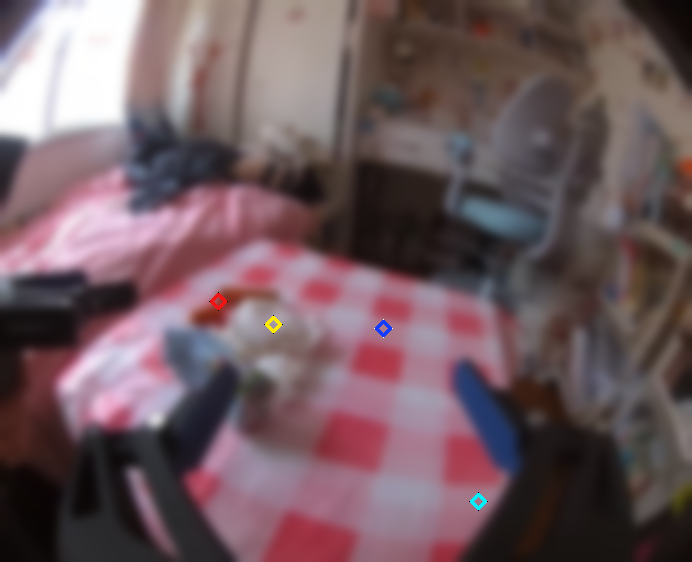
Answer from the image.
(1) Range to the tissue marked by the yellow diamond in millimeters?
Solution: Around 277 millimetres
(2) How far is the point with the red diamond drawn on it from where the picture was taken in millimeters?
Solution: Around 361 millimetres
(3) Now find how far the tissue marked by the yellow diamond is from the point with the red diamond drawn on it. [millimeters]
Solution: Around 140 millimetres
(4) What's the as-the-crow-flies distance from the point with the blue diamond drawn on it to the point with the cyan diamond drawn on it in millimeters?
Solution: Around 245 millimetres
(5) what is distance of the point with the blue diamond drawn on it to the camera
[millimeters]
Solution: Around 350 millimetres
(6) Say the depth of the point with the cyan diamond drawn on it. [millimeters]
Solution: Around 147 millimetres
